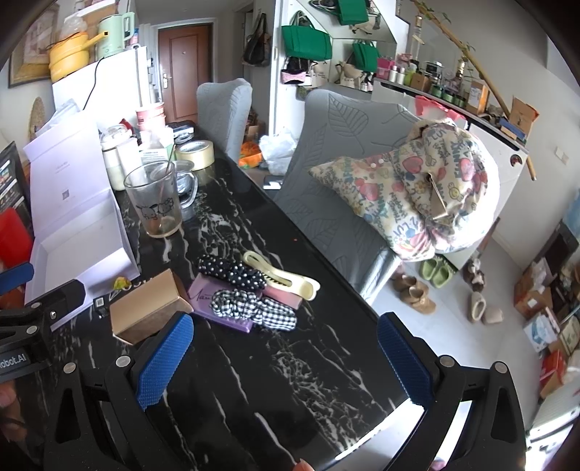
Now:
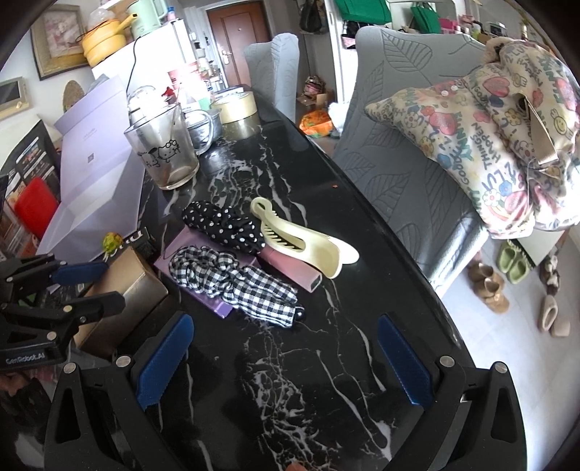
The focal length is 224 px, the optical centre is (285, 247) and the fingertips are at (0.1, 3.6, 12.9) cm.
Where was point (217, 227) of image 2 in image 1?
[236, 276]
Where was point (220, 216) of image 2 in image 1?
[237, 268]
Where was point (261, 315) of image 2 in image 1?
[277, 325]
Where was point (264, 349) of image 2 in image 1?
[279, 345]
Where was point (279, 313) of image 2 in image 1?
[288, 321]
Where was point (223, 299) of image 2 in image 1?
[254, 319]
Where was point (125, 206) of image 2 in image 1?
[129, 253]
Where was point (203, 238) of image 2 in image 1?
[218, 282]
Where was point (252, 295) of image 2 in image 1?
[273, 314]
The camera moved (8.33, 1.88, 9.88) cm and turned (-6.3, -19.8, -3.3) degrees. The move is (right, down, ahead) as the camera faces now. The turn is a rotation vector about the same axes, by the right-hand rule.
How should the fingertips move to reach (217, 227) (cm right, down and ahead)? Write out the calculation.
Same point in image 1: (236, 276)
Lens distortion: small
With the camera's turn undone = (236, 276) rotated by (6.3, 19.8, 3.3) degrees = (314, 250)
Shift in x = 314 − 217 = 97 px
Pixels from centre = 314 − 285 = 29 px
Depth = (focal length × move right − pixels from centre × move ahead) ÷ shift = (224 × 8.33 − 29 × 9.88) ÷ 97 = (1865.92 − 286.52) ÷ 97 = 1579.4 ÷ 97 = 16.3 cm
Right of the camera ≈ -5.1 cm
Down from the camera ≈ -1.5 cm
Offset = (right, down, depth) − fingertips = (-5.1, -1.5, 16.3) − (0.1, 3.6, 12.9) = (-5.2, -5.1, 3.4) cm
Between the fingers? no
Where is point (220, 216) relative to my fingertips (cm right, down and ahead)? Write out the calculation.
Same point in image 1: (237, 268)
Lens distortion: small
With the camera's turn undone = (237, 268) rotated by (6.3, 19.8, 3.3) degrees = (315, 242)
Shift in x = 315 − 220 = 95 px
Pixels from centre = 315 − 285 = 30 px
Depth = (focal length × move right − pixels from centre × move ahead) ÷ shift = (224 × 8.33 − 30 × 9.88) ÷ 95 = (1865.92 − 296.4) ÷ 95 = 1569.52 ÷ 95 = 16.5 cm
Right of the camera ≈ -5.0 cm
Down from the camera ≈ -2.4 cm
Offset = (right, down, depth) − fingertips = (-5.0, -2.4, 16.5) − (0.1, 3.6, 12.9) = (-5.1, -6.0, 3.6) cm
Between the fingers? no
